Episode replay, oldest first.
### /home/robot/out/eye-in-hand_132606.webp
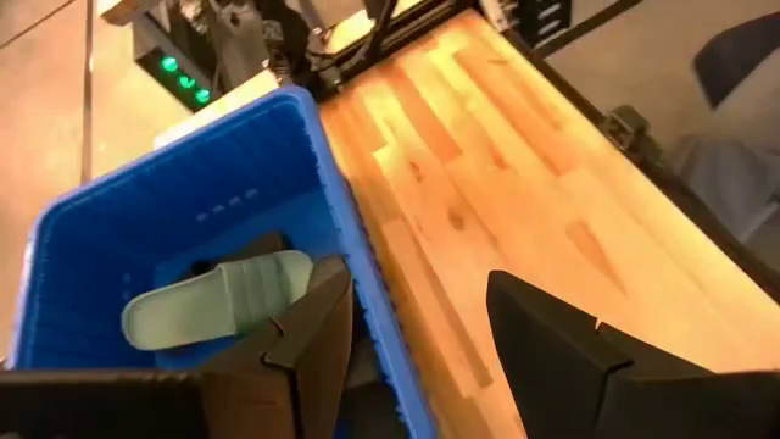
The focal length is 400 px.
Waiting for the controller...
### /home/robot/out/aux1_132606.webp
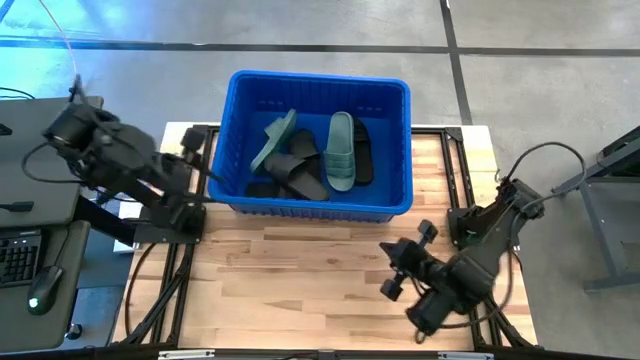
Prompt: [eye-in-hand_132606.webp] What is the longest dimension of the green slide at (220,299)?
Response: About 286 millimeters, I think.

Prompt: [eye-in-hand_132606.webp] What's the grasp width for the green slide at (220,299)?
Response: Somewhere near 100 millimeters.

